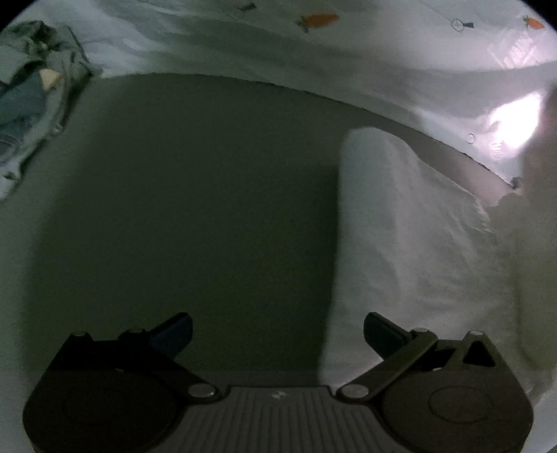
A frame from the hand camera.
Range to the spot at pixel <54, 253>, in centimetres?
Depth: 20.9 centimetres.
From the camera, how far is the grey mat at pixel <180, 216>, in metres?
I'd estimate 0.259 metres.
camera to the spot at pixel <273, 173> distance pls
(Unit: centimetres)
It's roughly 31.0 centimetres from the lens.
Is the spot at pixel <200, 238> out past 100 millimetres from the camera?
Yes.
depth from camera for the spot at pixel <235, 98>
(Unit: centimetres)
Looks like 38.9 centimetres.
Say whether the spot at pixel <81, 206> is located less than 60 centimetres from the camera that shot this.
Yes.
